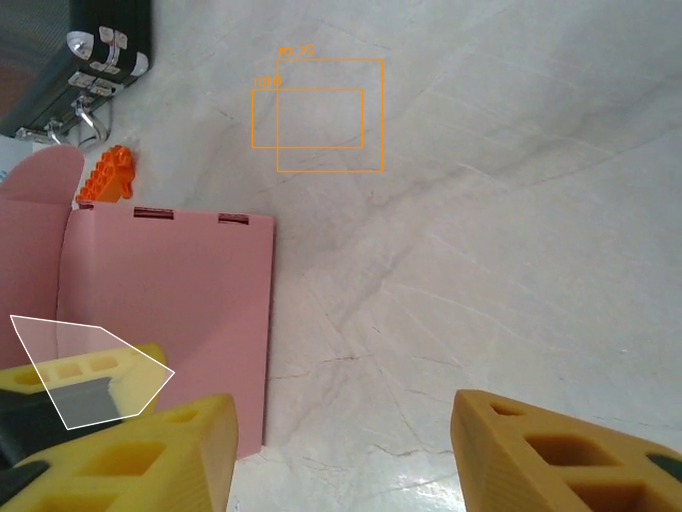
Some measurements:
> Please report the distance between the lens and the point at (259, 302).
Approx. 26.0 cm
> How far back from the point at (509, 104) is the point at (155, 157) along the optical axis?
Approx. 20.5 cm
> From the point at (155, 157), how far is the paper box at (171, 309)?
Approx. 21.2 cm
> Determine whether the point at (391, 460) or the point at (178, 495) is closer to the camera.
The point at (178, 495)
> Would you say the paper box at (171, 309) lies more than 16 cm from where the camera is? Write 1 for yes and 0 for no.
1
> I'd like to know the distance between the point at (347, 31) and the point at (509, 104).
Approx. 10.7 cm
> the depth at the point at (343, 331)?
Approx. 23.0 cm
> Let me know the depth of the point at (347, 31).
Approx. 23.1 cm
